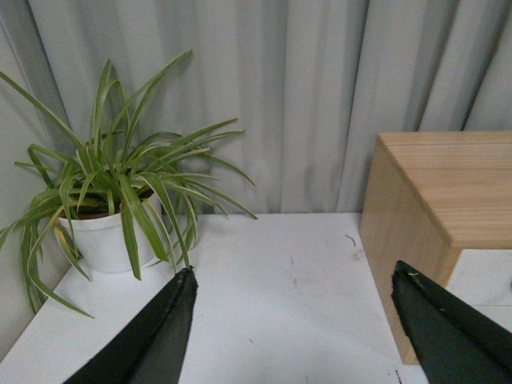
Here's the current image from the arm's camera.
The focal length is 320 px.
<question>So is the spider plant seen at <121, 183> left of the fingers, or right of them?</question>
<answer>left</answer>
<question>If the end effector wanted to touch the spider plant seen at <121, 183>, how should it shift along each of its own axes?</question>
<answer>0.203 m left, 0.144 m down, 0.328 m forward</answer>
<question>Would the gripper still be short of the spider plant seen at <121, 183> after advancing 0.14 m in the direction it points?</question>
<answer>yes</answer>
